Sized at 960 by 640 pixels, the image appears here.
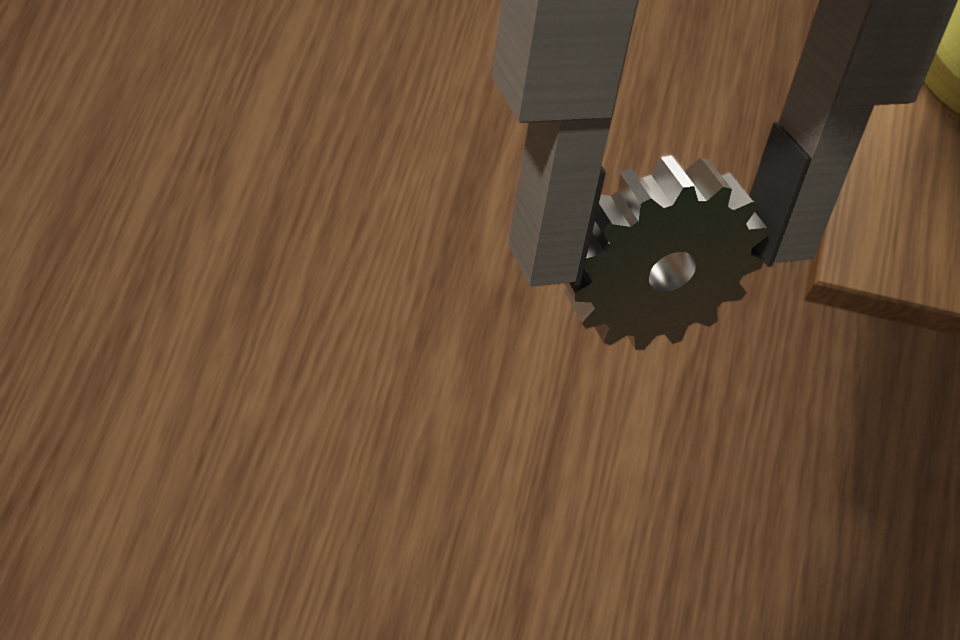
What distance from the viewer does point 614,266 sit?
293mm

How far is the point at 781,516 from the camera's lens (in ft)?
5.004

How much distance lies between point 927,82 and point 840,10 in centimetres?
53.5

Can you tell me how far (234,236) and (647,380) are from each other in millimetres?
659

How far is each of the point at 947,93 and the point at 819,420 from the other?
0.906 m

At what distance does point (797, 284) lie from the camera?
165.9 centimetres

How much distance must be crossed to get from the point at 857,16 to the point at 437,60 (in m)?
1.597

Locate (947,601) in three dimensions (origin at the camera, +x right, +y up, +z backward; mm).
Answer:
(626, -377, -1482)

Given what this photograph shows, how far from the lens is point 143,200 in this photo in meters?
1.712

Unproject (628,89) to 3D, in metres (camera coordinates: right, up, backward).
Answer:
(0.240, 0.373, -1.791)

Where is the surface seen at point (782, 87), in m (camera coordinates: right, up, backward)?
(0.490, 0.377, -1.793)

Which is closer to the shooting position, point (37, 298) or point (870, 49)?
point (870, 49)

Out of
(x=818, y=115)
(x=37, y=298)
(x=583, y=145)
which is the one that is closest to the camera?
(x=583, y=145)

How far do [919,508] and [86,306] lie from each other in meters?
1.230

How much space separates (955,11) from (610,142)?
1024mm

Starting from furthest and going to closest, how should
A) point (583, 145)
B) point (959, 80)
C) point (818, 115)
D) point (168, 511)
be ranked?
point (168, 511)
point (959, 80)
point (818, 115)
point (583, 145)

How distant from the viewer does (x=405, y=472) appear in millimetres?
1548

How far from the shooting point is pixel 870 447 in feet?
5.128

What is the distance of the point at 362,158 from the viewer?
1.741 m

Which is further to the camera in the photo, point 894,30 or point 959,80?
point 959,80

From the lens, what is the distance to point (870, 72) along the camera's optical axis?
0.270 meters

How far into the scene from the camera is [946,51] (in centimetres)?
72.5

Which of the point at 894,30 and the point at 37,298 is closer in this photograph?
the point at 894,30
